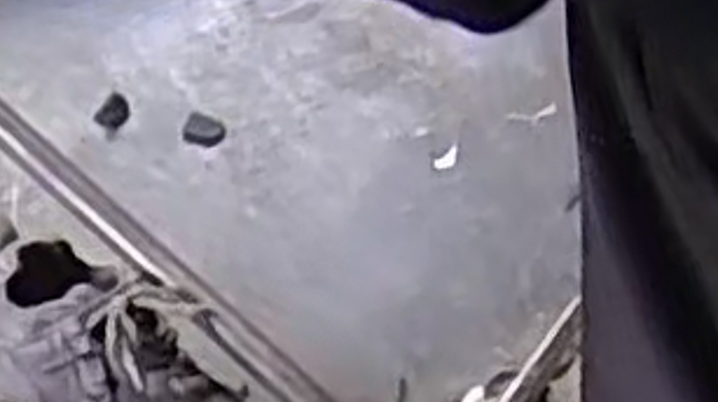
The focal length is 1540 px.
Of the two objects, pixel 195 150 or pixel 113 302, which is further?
pixel 195 150

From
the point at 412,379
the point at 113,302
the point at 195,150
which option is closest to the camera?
the point at 113,302

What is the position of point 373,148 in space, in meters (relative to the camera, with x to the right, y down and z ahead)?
(0.009, -0.033, 0.966)

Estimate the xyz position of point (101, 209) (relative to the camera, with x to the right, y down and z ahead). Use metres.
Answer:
(-0.136, 0.004, 0.826)

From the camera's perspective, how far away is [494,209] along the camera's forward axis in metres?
0.925

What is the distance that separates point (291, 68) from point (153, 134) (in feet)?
0.320

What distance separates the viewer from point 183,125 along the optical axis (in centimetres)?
98.1

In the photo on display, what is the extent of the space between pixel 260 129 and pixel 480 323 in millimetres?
202

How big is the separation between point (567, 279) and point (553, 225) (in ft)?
0.125

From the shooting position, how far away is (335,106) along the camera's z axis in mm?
988

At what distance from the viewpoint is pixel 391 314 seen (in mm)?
881

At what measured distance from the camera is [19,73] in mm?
999

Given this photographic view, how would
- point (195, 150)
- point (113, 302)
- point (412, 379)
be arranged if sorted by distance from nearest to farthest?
point (113, 302) → point (412, 379) → point (195, 150)

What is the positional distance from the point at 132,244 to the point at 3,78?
0.798 ft

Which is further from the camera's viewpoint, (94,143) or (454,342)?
(94,143)

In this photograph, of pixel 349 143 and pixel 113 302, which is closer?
pixel 113 302

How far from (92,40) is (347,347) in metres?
0.281

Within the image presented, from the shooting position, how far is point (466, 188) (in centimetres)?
93.9

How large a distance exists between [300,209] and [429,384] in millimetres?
145

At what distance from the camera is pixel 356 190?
37.32 inches

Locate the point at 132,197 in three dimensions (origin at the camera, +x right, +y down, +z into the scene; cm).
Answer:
(-13.7, -0.2, 94.6)

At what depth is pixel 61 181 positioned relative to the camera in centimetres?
81.7

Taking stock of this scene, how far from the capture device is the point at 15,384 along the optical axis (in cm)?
80.9
